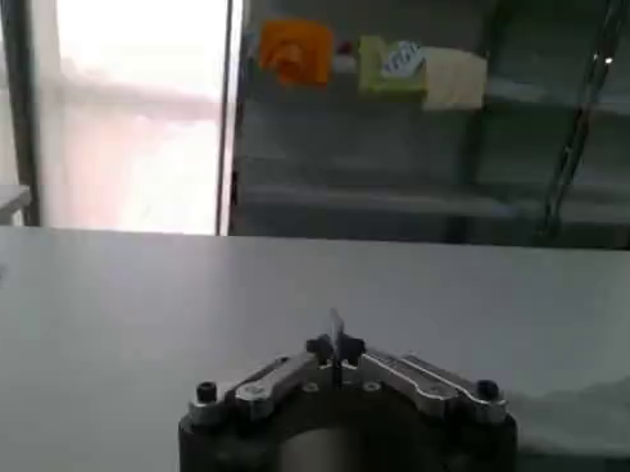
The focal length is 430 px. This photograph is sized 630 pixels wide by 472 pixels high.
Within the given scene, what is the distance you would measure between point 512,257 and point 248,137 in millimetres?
1013

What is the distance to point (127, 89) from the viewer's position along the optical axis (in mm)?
1510

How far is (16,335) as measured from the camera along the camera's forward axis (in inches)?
13.03

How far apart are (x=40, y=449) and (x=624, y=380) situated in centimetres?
45.4

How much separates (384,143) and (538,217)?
583 millimetres

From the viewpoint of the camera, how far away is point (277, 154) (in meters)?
1.499

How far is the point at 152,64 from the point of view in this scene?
149.5cm

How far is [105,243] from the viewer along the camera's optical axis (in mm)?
525

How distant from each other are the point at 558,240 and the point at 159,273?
190.5cm

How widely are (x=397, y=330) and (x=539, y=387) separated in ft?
0.427

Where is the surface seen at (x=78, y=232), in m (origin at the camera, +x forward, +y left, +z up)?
(0.544, 0.308, 0.004)

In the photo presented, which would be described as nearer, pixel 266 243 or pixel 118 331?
pixel 118 331

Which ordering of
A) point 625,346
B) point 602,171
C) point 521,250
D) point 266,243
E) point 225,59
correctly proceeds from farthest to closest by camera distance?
point 602,171 → point 225,59 → point 521,250 → point 266,243 → point 625,346

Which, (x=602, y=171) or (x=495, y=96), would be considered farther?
(x=602, y=171)

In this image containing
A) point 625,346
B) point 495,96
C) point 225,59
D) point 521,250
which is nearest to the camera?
point 625,346

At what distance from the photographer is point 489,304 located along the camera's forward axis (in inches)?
19.80

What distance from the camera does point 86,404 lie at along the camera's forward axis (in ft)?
0.899

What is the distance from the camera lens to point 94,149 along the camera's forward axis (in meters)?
1.557

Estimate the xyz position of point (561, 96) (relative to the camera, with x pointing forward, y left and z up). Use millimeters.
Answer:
(1236, -714, 404)

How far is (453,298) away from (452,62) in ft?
2.885

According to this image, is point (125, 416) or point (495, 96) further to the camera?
point (495, 96)

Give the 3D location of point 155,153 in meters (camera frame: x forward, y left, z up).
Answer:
(1.596, 0.604, 0.314)

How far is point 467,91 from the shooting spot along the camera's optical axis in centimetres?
119.5
